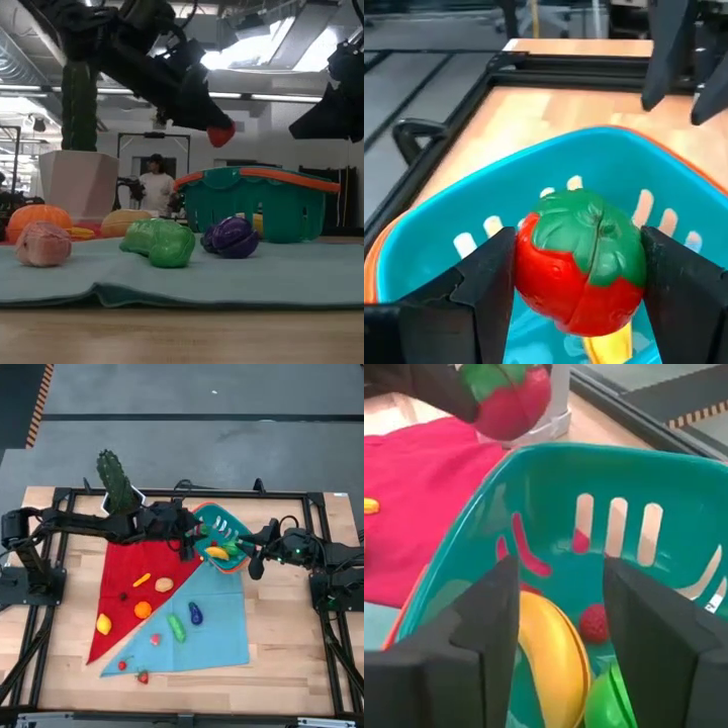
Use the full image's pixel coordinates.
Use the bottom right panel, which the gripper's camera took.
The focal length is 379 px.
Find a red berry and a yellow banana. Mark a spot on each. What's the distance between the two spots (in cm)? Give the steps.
Red berry: pixel (595, 622), depth ≈ 26.2 cm
Yellow banana: pixel (548, 646), depth ≈ 22.6 cm
Gap across the image ≈ 3.5 cm
Depth gap = 26.2 - 22.6 = 3.6 cm
Straight-line distance = √(gap across the image² + depth gap²) = √(3.5² + 3.6²) = 5.0 cm
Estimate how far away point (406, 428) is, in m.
0.495
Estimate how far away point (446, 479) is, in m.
0.401
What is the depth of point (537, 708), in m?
0.222
